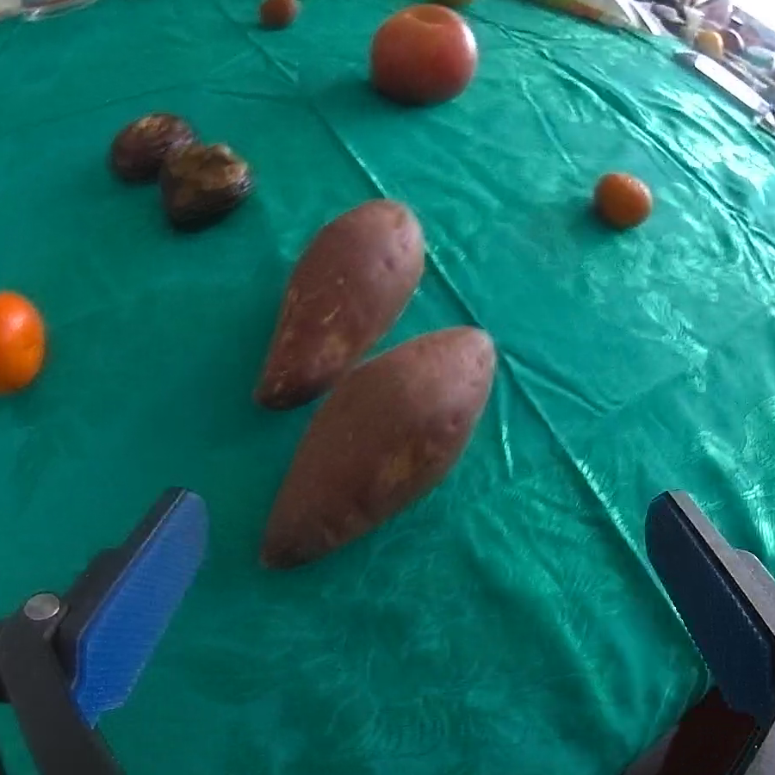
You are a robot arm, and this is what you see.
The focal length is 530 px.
> If the photo is rotated 90 degrees clockwise, which ends up farther right: the red apple seen at (x=424, y=56) or the brown sweet potato seen at (x=395, y=425)?
The red apple
> With a horizontal ruler's zero at the left edge of the photo, which has the larger reading, the red apple seen at (x=424, y=56) or the orange seen at (x=3, y=332)?
The red apple
> Would the camera flash's light be stronger by the time it reached the brown sweet potato seen at (x=395, y=425) than at the red apple seen at (x=424, y=56)?
Yes
> If a flash went off at the camera, which object would its light reach last, the orange seen at (x=3, y=332) or the red apple seen at (x=424, y=56)?
The red apple
> If you push the orange seen at (x=3, y=332) toward the centre of the photo, on which side of it are you, left or right?
Left
